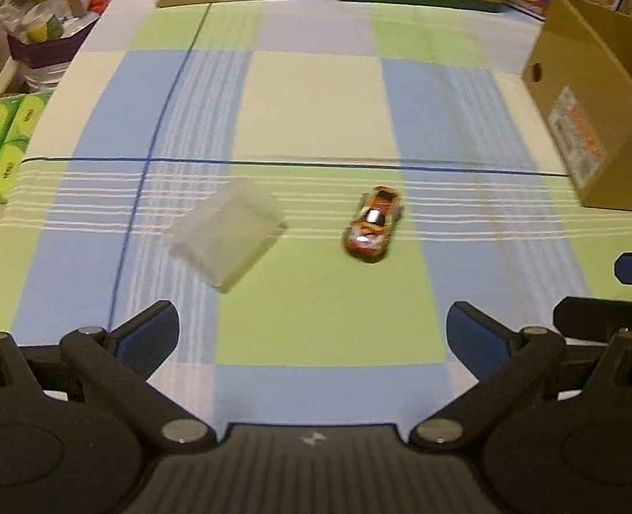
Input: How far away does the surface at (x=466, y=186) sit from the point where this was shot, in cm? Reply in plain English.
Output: The camera is 36.3 cm from the surface at (x=466, y=186).
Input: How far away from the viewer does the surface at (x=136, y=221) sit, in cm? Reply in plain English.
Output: Close to 30.8 cm.
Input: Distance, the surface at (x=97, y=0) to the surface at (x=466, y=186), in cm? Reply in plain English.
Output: My estimate is 104.1 cm.
